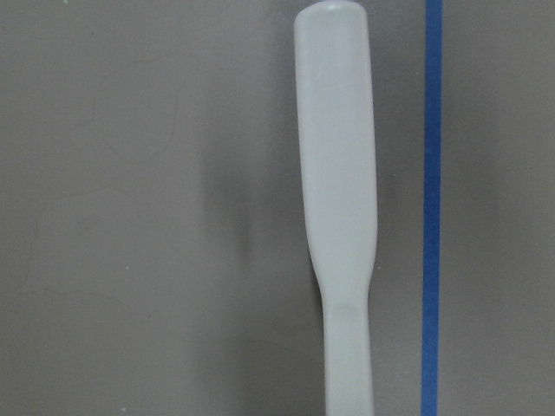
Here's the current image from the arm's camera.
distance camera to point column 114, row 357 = 28 cm.
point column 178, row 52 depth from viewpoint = 27 cm.
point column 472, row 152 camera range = 25 cm.
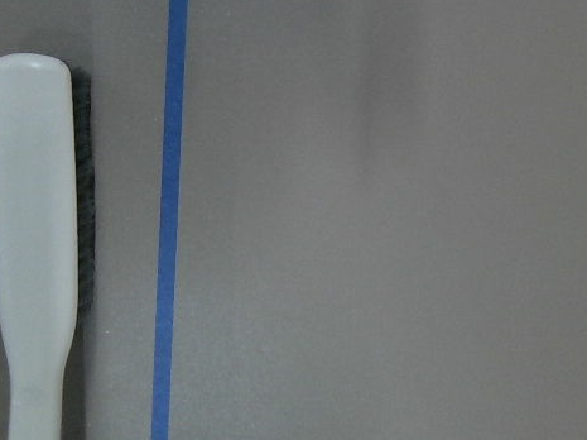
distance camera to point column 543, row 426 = 37 cm.
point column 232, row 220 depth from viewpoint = 33 cm.
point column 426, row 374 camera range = 36 cm.
